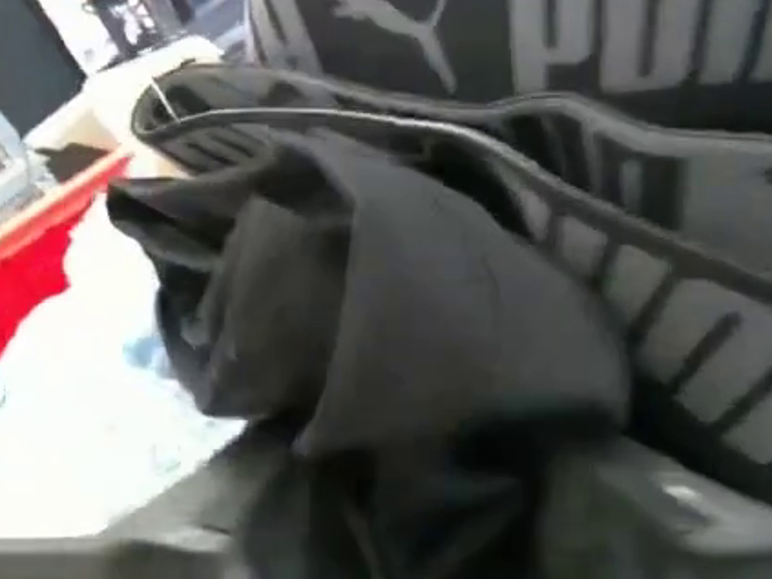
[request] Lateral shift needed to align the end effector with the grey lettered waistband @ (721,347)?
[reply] right 38 millimeters
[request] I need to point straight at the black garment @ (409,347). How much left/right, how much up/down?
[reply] left 4 millimeters, up 24 millimeters
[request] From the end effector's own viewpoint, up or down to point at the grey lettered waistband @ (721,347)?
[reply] up
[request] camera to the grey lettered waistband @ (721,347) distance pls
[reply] 79 millimeters
